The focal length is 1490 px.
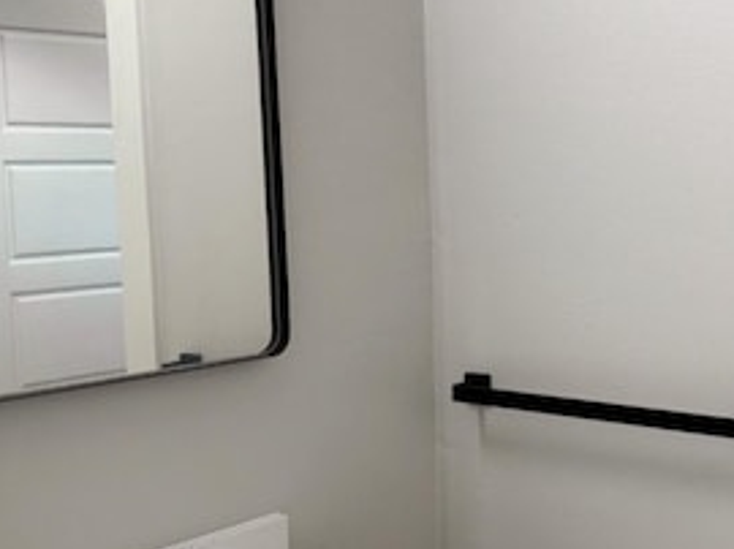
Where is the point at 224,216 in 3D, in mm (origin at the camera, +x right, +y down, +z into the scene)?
(-196, -80, 2123)

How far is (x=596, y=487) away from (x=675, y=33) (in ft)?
2.32

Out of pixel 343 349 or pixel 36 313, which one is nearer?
pixel 36 313

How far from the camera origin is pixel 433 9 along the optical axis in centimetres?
245

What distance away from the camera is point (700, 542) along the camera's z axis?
2176 millimetres

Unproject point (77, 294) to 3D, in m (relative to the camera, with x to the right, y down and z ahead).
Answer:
(-0.36, 0.03, 1.92)

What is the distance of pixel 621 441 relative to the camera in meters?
2.27

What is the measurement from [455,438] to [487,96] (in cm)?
57

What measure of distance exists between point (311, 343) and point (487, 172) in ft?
1.32

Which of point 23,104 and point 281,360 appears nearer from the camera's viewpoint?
point 23,104

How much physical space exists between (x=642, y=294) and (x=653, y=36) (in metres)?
0.38

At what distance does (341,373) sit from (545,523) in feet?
1.35

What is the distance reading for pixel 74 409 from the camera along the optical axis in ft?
6.44

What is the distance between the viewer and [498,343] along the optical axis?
2.42 metres

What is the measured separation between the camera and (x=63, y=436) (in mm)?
1953

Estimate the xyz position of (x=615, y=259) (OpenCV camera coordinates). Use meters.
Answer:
(0.38, -0.02, 2.24)

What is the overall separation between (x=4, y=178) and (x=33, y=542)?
456 mm

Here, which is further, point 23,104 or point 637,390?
point 637,390

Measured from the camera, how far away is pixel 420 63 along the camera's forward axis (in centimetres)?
246

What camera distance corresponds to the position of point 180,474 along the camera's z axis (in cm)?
210

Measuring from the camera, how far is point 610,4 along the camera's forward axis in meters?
2.22
